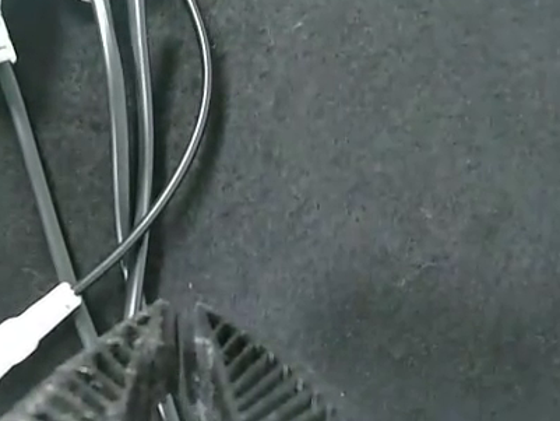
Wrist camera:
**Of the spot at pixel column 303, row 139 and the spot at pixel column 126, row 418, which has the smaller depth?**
The spot at pixel column 126, row 418

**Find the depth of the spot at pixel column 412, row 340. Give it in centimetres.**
Approximately 17.4 cm

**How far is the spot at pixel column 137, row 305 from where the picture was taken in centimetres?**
Approximately 16.8 cm

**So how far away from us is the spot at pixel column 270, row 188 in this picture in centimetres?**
Approximately 17.9 cm

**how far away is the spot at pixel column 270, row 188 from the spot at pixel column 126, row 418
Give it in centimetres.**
Approximately 9.4 cm

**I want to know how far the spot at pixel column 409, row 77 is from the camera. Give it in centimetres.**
Approximately 18.6 cm

